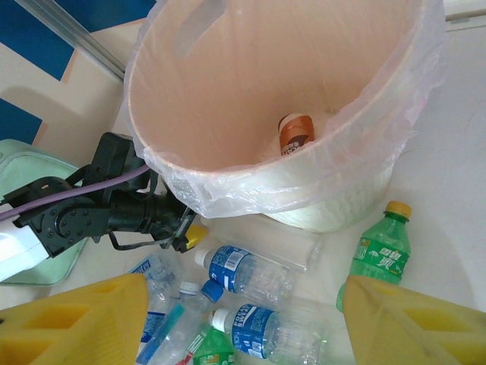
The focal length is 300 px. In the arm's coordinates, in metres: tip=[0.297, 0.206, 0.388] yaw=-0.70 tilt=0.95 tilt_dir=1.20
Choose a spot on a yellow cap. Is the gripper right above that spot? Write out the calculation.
Yellow cap: pixel (399, 208)
Spot straight below the gripper: (356, 307)
Error right in the picture ≈ 0.072 m
Error up in the picture ≈ 0.117 m
Picture right, in the arm's axes = (cos(yaw), sin(yaw)) = (cos(-0.70), sin(-0.70)) = (0.765, -0.644)
Picture up, in the arm's axes = (-sin(yaw), cos(yaw)) = (0.644, 0.765)
Move = error right × picture right + error up × picture up = 0.072 × (0.765, -0.644) + 0.117 × (0.644, 0.765) = (0.130, 0.043) m
Target = tip + move = (0.297, 0.206) + (0.130, 0.043) = (0.427, 0.249) m
Distance to move = √(0.130² + 0.043²) = 0.137 m
Lined up (within 0.02 m)? 0.137 ≥ 0.02, so no
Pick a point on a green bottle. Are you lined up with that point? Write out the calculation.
Green bottle: pixel (382, 254)
Spot straight below the gripper: (356, 307)
Error right in the picture ≈ 0.043 m
Error up in the picture ≈ 0.059 m
Picture right, in the arm's axes = (cos(yaw), sin(yaw)) = (cos(-0.70), sin(-0.70)) = (0.765, -0.644)
Picture up, in the arm's axes = (-sin(yaw), cos(yaw)) = (0.644, 0.765)
Move = error right × picture right + error up × picture up = 0.043 × (0.765, -0.644) + 0.059 × (0.644, 0.765) = (0.071, 0.017) m
Target = tip + move = (0.297, 0.206) + (0.071, 0.017) = (0.368, 0.223) m
Distance to move = √(0.071² + 0.017²) = 0.073 m
Lined up (within 0.02 m)? 0.073 ≥ 0.02, so no
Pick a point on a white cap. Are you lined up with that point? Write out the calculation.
White cap: pixel (220, 315)
Spot straight below the gripper: (356, 307)
Error right in the picture ≈ -0.185 m
Error up in the picture ≈ -0.012 m
Picture right, in the arm's axes = (cos(yaw), sin(yaw)) = (cos(-0.70), sin(-0.70)) = (0.765, -0.644)
Picture up, in the arm's axes = (-sin(yaw), cos(yaw)) = (0.644, 0.765)
Move = error right × picture right + error up × picture up = -0.185 × (0.765, -0.644) + (-0.012) × (0.644, 0.765) = (-0.149, 0.110) m
Target = tip + move = (0.297, 0.206) + (-0.149, 0.110) = (0.148, 0.316) m
Distance to move = √((-0.149)² + 0.110²) = 0.185 m
Lined up (within 0.02 m)? 0.185 ≥ 0.02, so no
